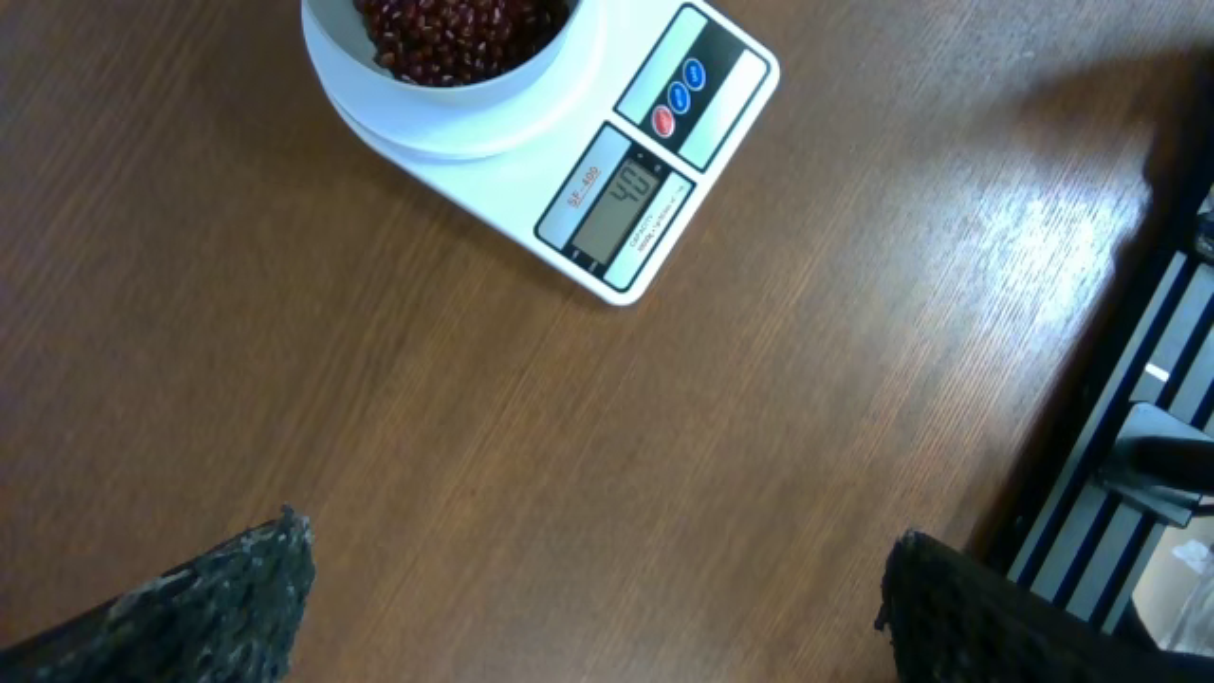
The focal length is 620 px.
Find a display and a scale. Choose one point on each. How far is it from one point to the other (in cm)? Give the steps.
Display: at (634, 183), depth ≈ 30.8 cm
Scale: at (583, 162), depth ≈ 30.4 cm
Gap in the image plane ≈ 2.7 cm
Depth gap = 30.8 − 30.4 = 0.4 cm
Distance = √(gap in the image plane² + depth gap²) = √(2.7² + 0.4²) = 2.7 cm
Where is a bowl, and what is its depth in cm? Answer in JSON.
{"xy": [368, 78], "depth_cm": 26.0}
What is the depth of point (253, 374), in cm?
31.8
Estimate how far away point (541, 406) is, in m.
0.320
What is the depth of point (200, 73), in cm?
32.5
